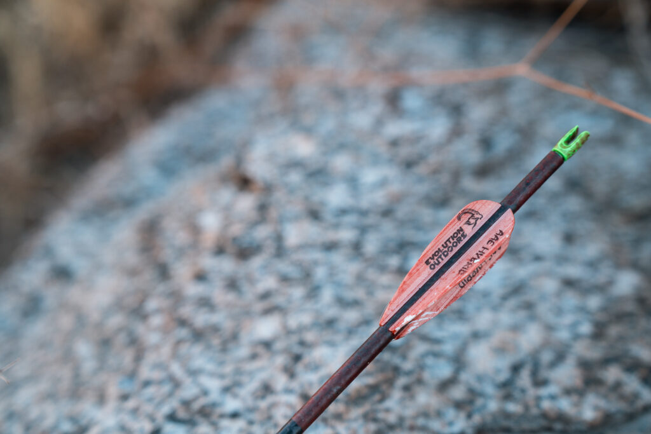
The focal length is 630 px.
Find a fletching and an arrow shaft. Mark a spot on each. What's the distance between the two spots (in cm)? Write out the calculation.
Fletching: pixel (451, 264), depth: about 24.9 cm
Arrow shaft: pixel (533, 181), depth: about 24.6 cm
Gap across the image: about 4.5 cm
Depth gap = 24.9 - 24.6 = 0.3 cm
Straight-line distance = sqrt(gap across the image^2 + depth gap^2) = sqrt(4.5^2 + 0.3^2) = 4.5 cm
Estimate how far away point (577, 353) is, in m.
0.321
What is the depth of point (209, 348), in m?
0.333
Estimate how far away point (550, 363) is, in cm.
31.7
